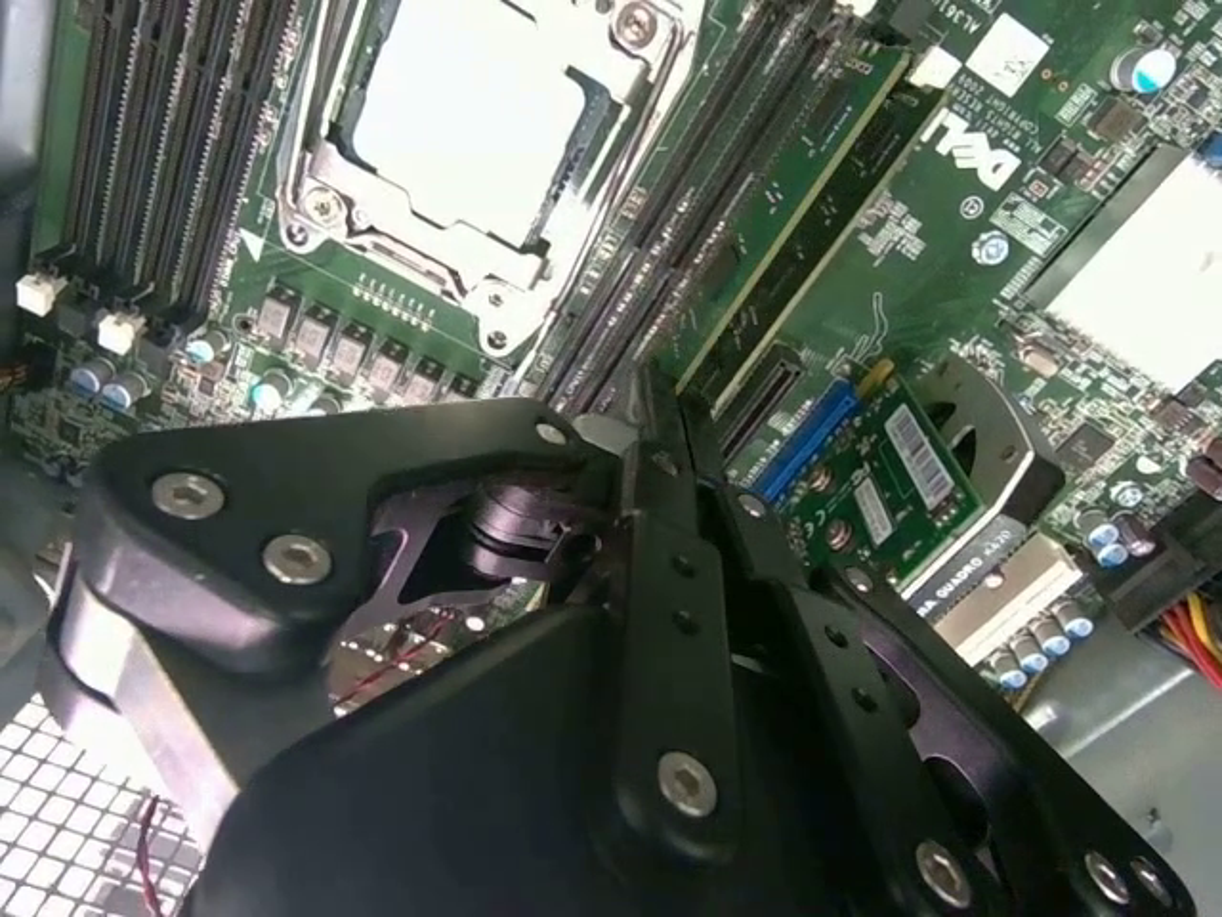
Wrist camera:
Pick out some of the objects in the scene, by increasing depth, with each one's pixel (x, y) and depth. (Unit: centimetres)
green RAM module: [800, 174]; 15.6 cm
green expansion card: [884, 497]; 16.3 cm
green motherboard: [247, 209]; 18.7 cm
multicolored wire bundle: [1192, 629]; 20.0 cm

